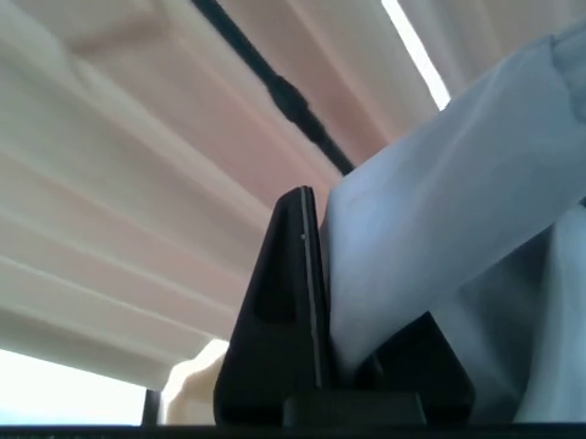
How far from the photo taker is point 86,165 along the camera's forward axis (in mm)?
684

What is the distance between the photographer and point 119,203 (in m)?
0.762

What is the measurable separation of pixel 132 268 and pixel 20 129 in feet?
1.313

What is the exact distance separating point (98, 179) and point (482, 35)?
69.0 centimetres

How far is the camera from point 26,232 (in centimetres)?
78.6

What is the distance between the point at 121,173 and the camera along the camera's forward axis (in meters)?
0.705

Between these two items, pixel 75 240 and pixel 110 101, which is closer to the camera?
pixel 110 101

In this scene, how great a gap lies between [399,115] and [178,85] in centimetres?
38.7

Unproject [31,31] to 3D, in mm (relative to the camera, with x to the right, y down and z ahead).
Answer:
(-344, -248, 509)

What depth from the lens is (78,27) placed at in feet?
1.680

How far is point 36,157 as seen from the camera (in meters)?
0.661

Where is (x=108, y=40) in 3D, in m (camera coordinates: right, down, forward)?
(-0.252, -0.244, 0.531)

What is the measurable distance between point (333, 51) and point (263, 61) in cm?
21.3

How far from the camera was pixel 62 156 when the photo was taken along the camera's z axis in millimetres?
665

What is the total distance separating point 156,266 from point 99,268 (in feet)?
0.422

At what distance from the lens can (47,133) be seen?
2.054 feet

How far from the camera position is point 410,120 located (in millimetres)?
734

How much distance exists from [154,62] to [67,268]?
562 mm

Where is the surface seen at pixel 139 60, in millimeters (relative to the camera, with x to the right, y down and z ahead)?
(-219, -228, 557)
